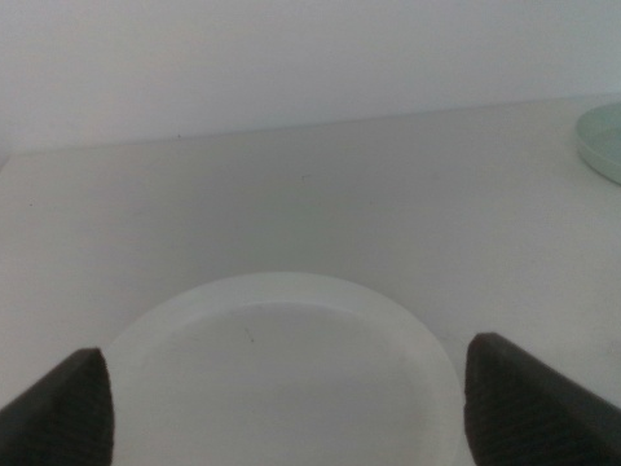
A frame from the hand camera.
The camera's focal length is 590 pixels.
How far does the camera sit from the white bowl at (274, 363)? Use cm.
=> 32.3 centimetres
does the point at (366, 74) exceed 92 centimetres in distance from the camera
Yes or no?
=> no
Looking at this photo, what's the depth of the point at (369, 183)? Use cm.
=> 51.2 centimetres
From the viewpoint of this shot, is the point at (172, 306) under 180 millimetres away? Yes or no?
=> no
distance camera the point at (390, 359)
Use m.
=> 0.324 metres
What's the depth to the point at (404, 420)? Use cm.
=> 28.8 centimetres
